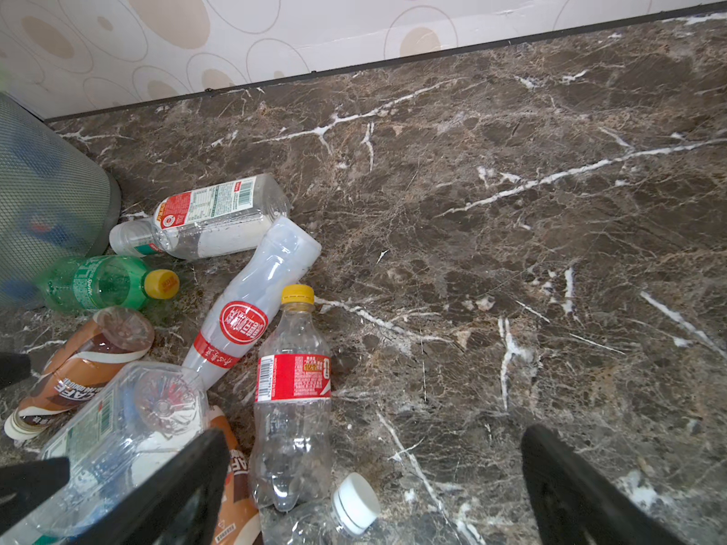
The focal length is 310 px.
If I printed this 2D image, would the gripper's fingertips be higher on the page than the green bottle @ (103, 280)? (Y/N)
N.

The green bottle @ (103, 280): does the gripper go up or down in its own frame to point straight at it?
Down.

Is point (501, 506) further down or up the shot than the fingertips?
Down.

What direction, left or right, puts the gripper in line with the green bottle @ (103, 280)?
left

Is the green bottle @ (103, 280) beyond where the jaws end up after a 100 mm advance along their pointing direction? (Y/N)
Y.

